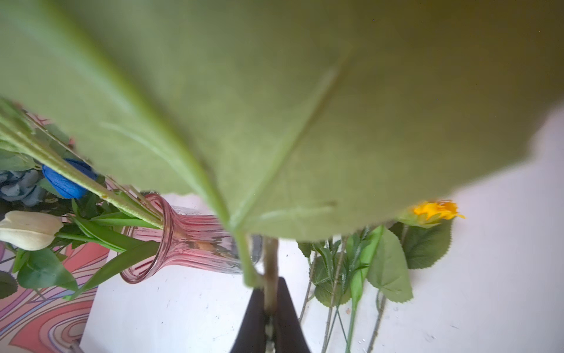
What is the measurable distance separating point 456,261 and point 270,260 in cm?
30.4

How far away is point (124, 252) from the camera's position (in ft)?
0.80

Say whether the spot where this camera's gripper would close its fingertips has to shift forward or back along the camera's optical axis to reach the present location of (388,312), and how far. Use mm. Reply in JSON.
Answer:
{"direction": "forward", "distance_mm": 178}

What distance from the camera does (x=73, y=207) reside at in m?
0.26

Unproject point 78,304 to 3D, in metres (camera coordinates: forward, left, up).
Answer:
(0.651, 0.640, -0.397)

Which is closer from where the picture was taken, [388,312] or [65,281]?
[65,281]

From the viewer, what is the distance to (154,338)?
473 mm

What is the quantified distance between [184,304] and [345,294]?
1.223 feet

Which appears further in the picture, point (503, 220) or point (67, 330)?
point (67, 330)

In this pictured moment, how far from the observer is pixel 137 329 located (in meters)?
0.51

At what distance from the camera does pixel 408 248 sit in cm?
26.7

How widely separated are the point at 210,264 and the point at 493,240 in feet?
1.27

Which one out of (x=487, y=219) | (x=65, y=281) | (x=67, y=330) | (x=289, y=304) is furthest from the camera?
(x=67, y=330)

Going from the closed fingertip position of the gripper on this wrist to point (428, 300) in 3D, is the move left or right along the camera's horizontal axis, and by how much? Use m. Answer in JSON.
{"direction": "right", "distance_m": 0.203}

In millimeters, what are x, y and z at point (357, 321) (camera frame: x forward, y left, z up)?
(288, -125, -198)

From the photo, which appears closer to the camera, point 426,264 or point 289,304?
point 289,304

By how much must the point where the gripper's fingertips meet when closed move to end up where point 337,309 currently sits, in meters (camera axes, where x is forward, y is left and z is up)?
(0.206, -0.100, -0.139)

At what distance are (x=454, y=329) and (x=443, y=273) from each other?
57 mm

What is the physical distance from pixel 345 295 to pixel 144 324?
0.52 metres

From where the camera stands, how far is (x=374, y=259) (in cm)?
27.4

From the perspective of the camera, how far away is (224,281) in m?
0.42

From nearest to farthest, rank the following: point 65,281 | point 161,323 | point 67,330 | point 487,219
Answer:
point 65,281 < point 487,219 < point 161,323 < point 67,330

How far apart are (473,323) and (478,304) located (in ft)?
0.07

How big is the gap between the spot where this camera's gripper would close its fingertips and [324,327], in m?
0.28

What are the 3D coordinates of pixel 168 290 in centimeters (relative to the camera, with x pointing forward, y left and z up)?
(49.6, 26.0, -26.8)

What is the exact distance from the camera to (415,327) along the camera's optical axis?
10.05 inches

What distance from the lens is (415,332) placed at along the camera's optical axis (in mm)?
254
